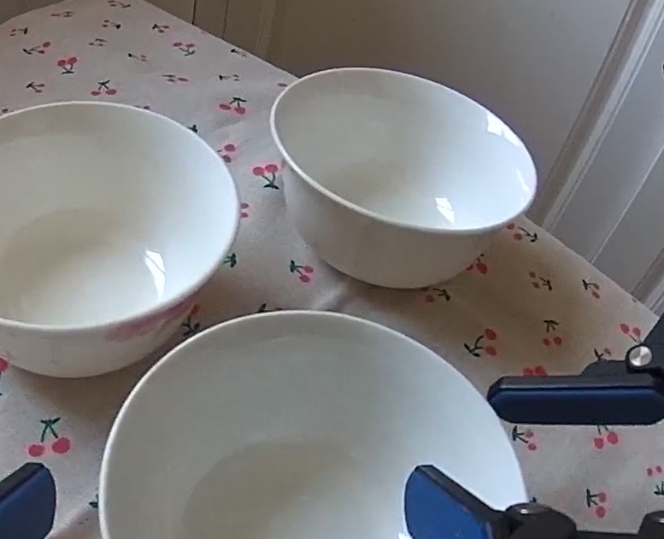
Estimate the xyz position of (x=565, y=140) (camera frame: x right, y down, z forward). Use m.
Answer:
(0.264, -0.146, 0.673)

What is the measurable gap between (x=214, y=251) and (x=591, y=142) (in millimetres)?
575

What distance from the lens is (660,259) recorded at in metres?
0.654

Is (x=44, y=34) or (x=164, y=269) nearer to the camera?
(x=164, y=269)

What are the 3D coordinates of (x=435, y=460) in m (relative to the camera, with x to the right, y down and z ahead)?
(0.031, 0.054, 0.176)

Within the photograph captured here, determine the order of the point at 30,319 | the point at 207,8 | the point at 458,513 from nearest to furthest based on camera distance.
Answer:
the point at 458,513 → the point at 30,319 → the point at 207,8

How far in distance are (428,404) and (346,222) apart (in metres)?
0.075

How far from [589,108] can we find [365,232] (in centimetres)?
51.6

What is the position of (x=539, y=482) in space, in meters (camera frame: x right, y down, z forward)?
(0.080, 0.077, 0.220)

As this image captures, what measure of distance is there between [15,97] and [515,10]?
521mm

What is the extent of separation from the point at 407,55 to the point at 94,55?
47.0cm

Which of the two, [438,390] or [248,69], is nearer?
[438,390]

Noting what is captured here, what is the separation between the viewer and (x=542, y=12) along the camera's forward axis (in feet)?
2.004

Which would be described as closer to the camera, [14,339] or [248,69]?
[14,339]

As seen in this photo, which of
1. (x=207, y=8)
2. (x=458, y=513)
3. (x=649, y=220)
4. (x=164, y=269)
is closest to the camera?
(x=458, y=513)

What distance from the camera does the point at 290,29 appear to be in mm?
808

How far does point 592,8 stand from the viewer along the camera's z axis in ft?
1.886

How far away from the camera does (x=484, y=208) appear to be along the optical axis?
0.909 ft

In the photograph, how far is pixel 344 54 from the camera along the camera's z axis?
30.86 inches

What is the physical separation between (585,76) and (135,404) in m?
0.616

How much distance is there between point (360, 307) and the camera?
25.6 centimetres

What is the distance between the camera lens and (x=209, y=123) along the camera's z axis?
12.56 inches

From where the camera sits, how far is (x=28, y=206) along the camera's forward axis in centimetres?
22.5
